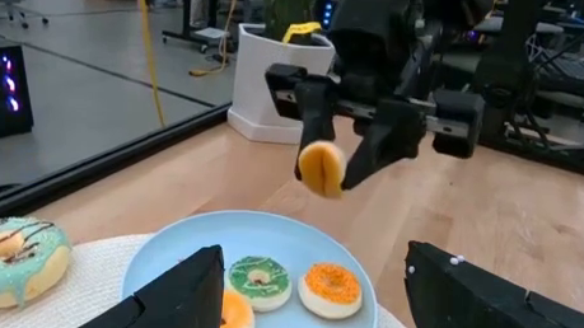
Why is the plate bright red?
It isn't red; it's light blue.
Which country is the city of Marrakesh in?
Morocco
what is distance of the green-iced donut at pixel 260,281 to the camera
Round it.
0.3 m.
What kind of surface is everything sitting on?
Things are sitting on a light wooden tabletop.
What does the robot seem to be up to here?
It seems to be moving toy donuts to or from a plate.
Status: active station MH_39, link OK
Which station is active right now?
MH_39
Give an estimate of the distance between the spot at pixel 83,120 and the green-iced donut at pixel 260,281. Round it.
2.5 m.
